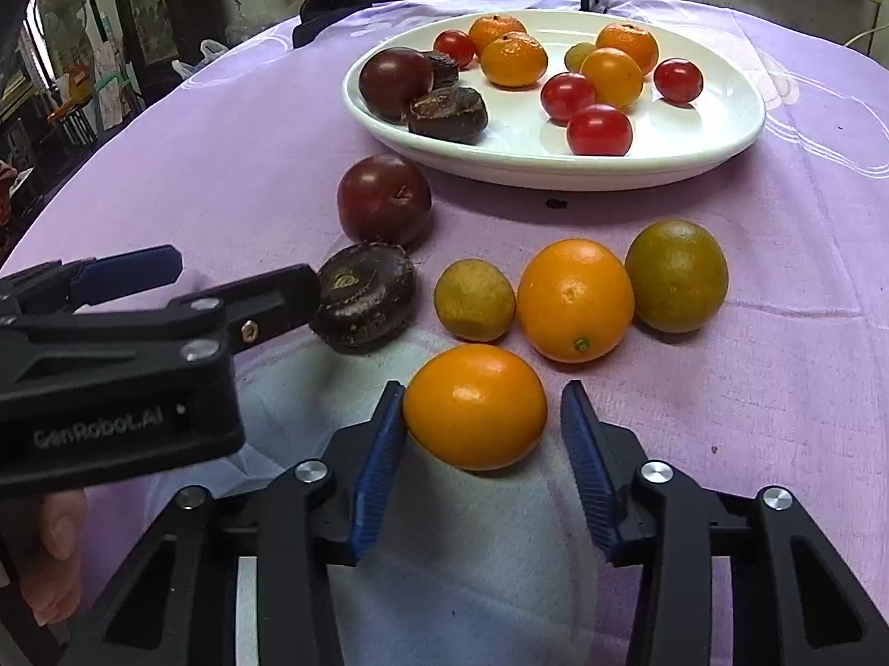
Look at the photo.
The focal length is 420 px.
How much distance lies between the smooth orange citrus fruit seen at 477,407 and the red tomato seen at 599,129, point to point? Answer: 5.2 inches.
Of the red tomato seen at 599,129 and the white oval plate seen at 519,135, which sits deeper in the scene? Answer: The white oval plate.
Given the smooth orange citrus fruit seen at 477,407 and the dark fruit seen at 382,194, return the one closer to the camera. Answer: The smooth orange citrus fruit.
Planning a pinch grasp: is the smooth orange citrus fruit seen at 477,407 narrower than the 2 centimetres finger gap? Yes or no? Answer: No.
